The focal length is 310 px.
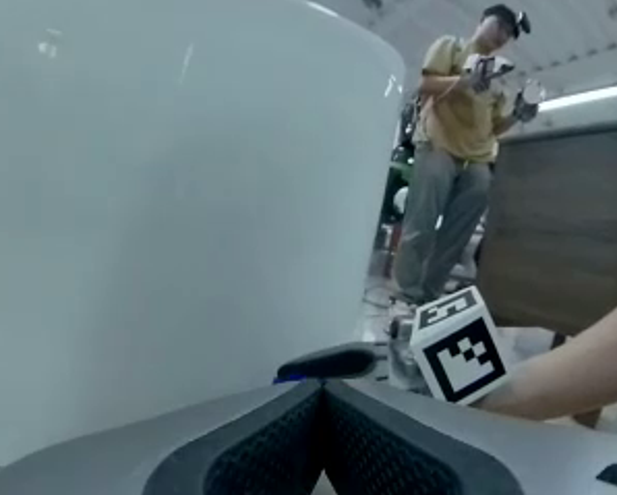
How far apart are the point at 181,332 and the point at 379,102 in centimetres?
33.7

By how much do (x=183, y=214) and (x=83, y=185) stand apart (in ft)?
0.30

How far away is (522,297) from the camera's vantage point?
820mm

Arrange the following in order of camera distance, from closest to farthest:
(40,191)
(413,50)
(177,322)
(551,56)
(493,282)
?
(40,191), (177,322), (493,282), (551,56), (413,50)

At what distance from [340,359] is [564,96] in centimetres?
457.7

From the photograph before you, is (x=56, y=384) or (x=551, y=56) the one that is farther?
(x=551, y=56)

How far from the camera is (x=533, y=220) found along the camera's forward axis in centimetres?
81.1

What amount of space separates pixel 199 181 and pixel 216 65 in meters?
0.11

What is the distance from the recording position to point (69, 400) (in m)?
0.26

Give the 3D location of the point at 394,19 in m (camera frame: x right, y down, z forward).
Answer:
(0.906, -2.406, 2.777)

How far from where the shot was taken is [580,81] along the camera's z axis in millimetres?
2781

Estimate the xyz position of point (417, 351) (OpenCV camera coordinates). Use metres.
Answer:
(0.078, 0.075, 0.214)

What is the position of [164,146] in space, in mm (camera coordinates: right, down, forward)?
(-130, -90, 259)

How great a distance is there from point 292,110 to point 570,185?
835mm

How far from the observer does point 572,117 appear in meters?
3.69

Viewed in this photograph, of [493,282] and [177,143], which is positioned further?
[493,282]

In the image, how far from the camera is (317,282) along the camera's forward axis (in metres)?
0.35

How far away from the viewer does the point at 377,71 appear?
33.6 cm

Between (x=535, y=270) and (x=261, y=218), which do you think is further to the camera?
(x=535, y=270)

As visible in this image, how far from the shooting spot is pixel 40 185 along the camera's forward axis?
8.69 inches

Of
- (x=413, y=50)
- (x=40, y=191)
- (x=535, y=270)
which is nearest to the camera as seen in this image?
(x=40, y=191)

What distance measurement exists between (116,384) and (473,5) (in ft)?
12.53

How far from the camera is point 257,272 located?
12.55 inches
